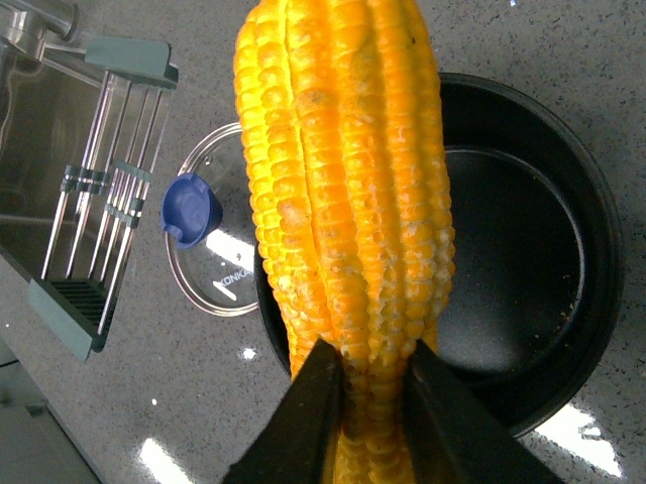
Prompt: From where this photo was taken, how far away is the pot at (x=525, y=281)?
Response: 22.0 cm

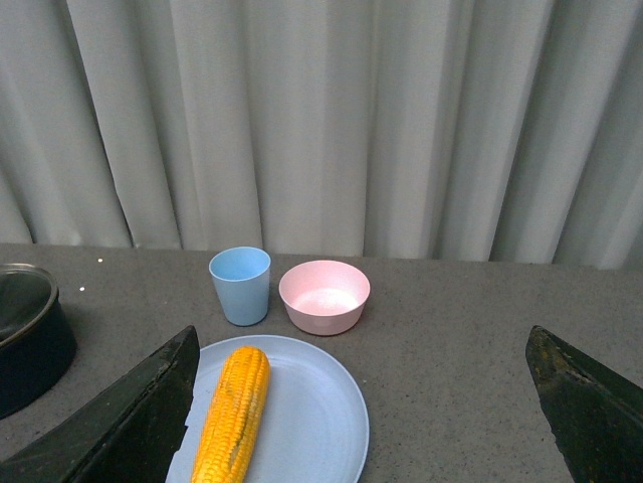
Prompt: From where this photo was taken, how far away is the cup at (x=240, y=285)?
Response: 48.5 cm

